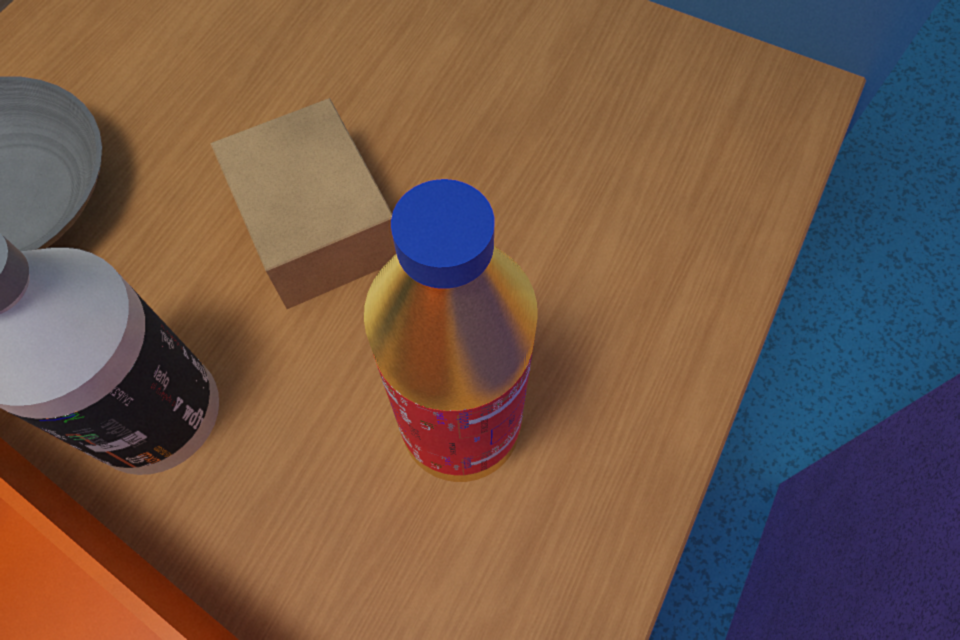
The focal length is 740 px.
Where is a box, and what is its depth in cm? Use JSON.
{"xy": [307, 202], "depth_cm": 39.6}
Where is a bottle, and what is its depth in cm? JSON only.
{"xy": [452, 332], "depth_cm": 23.8}
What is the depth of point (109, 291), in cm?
29.3
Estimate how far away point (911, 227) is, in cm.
137.9
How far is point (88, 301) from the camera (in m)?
0.28
